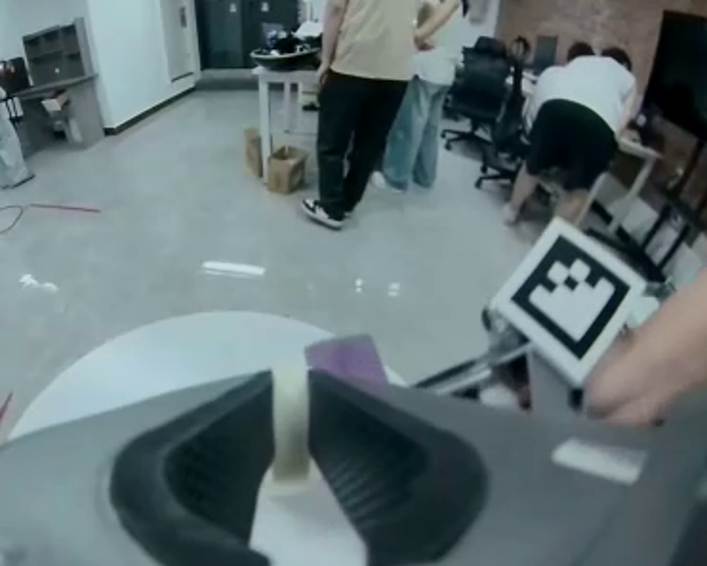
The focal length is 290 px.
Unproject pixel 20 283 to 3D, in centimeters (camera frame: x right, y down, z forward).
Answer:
(-173.0, 9.1, 91.1)

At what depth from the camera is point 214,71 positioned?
12.647 ft

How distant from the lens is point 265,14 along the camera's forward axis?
3326mm

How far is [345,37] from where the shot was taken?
0.954 m

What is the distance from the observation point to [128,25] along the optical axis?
182.9cm

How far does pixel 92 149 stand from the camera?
76.56 inches

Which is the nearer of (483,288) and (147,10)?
(483,288)

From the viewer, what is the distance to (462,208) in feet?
6.535

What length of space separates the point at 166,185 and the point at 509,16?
536.6cm

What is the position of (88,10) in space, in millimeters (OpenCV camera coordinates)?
(-2443, -2613, 1240)

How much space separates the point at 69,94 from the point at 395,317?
3432mm

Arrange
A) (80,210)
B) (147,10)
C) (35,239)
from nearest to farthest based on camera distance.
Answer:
(35,239) → (80,210) → (147,10)

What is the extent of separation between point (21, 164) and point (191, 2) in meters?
3.854

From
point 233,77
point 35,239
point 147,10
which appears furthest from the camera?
point 233,77

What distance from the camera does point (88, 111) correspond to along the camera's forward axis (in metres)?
1.828

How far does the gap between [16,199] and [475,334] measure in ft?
10.953

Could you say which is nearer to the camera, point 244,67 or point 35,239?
point 35,239

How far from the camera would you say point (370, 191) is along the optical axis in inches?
77.21

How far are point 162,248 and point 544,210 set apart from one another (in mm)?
2748

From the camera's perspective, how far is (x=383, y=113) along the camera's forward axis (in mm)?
1248

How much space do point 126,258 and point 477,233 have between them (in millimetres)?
2065

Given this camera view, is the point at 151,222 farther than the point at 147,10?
No

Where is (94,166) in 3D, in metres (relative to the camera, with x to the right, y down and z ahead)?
(-2.244, -0.968, 1.733)
